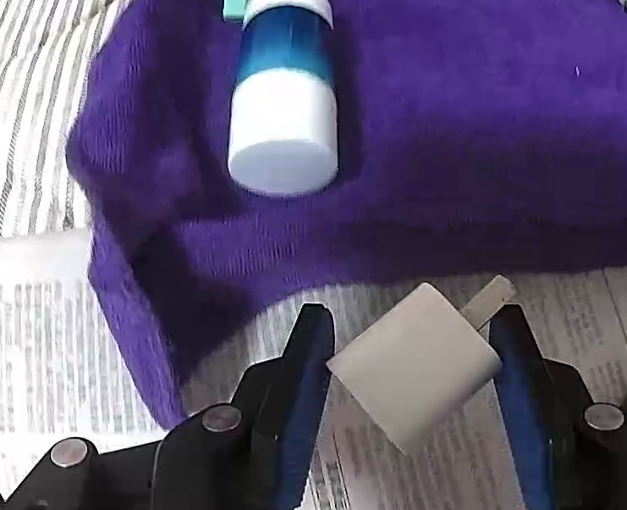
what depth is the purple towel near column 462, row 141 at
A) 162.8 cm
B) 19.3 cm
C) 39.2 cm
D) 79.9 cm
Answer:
B)
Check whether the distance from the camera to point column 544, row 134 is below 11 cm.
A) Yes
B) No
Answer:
B)
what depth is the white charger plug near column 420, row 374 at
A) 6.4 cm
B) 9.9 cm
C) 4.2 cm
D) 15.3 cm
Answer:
B)
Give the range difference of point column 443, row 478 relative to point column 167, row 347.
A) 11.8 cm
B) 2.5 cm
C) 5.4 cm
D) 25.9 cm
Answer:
B)
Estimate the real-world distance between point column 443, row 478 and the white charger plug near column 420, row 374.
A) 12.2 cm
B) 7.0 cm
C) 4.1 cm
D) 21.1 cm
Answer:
B)
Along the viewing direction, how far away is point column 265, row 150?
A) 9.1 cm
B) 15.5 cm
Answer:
B)
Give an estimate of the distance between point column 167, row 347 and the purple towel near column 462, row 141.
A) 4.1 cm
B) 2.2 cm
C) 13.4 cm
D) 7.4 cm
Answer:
C)
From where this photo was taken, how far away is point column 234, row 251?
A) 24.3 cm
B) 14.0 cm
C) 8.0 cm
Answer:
B)
